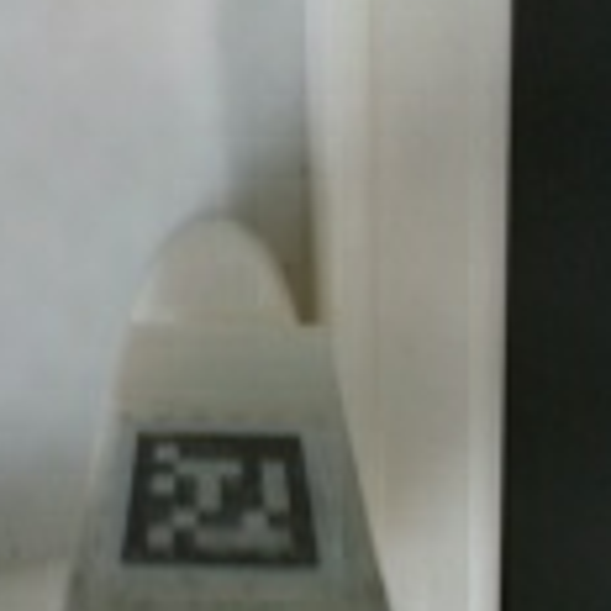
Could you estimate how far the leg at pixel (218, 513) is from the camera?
9.2 cm or so.
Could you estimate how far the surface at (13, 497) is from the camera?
15.7 cm or so.
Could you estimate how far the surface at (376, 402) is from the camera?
13.7 cm or so.
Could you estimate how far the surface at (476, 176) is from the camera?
13.2 cm or so.
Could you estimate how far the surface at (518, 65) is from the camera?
16.0 cm or so.
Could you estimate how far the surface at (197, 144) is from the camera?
15.2 cm or so.
